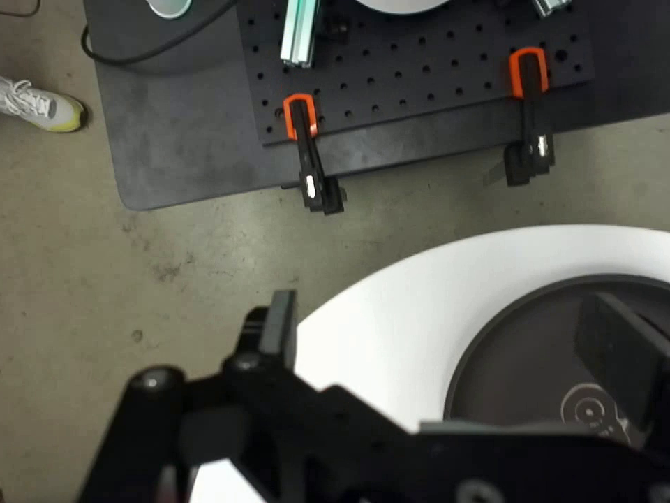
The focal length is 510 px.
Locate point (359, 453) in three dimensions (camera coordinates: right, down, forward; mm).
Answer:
(4, 33, 84)

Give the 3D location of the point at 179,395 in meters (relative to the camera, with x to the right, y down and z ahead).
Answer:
(-0.032, 0.029, 0.105)

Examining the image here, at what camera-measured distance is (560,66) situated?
0.453 metres

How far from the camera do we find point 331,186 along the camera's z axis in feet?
1.737

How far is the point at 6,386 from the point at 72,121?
82.4cm

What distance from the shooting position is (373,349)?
1.911ft

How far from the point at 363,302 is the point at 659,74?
358mm

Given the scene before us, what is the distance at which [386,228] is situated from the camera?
4.381ft

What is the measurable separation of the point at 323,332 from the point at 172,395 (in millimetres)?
492

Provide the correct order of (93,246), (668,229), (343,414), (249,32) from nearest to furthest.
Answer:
(343,414) → (249,32) → (668,229) → (93,246)

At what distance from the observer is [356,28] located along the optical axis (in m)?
0.480

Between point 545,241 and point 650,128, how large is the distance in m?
0.890

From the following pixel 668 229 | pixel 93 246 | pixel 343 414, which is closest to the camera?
pixel 343 414

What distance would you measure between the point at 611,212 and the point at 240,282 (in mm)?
965

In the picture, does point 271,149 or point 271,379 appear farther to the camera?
point 271,149

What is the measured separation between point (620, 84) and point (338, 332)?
37.4cm

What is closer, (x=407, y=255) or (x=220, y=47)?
(x=220, y=47)

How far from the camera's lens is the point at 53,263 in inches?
58.78

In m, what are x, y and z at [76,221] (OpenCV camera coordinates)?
(-0.740, -0.087, 1.470)

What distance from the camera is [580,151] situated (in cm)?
123.8

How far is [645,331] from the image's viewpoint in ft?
0.434

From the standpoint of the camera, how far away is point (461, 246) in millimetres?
559

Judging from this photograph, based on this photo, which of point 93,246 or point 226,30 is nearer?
point 226,30
